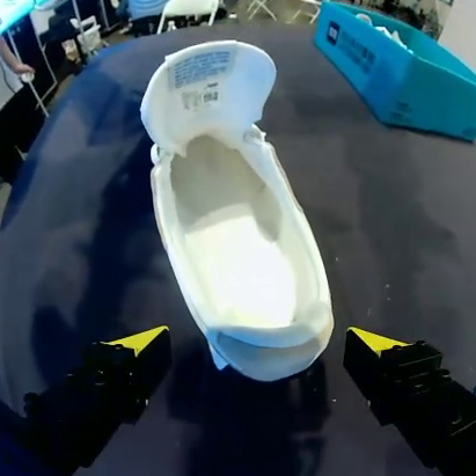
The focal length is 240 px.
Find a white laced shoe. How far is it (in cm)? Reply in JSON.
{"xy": [238, 249], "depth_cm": 21.3}
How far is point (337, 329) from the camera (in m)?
0.202
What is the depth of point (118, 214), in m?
0.236
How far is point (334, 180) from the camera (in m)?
0.269
